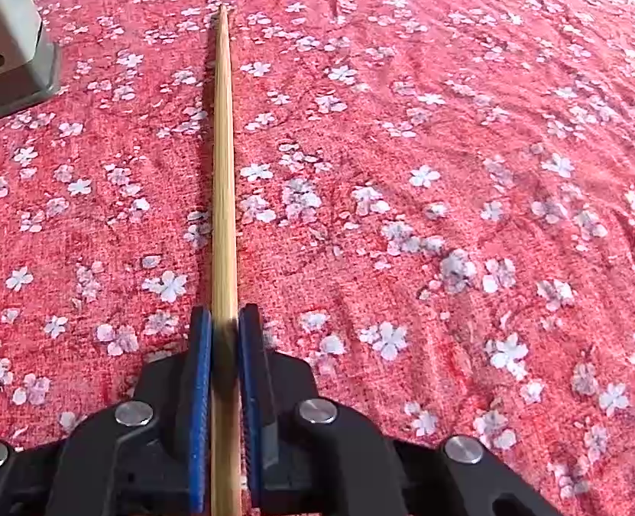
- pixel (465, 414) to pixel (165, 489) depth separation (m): 0.051
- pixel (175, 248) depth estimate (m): 0.149
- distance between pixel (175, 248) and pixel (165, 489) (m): 0.094
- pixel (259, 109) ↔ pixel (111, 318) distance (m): 0.101
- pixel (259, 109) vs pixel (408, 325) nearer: pixel (408, 325)
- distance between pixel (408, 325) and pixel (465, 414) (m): 0.031
